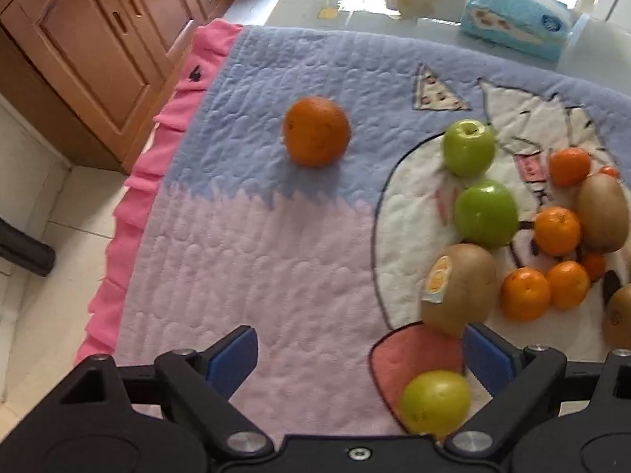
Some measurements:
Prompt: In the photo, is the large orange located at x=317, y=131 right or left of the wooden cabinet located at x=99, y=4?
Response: Right

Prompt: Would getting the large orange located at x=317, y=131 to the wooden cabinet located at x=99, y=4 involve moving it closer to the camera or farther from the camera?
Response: Farther

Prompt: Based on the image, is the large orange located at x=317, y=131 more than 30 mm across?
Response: Yes

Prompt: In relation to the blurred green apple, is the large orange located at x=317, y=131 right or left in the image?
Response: Left

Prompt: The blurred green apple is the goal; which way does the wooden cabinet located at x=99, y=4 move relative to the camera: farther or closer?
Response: Closer

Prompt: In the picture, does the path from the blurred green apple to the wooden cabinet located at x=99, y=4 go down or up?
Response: Up

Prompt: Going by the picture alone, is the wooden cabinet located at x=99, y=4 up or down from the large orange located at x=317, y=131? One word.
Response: Up

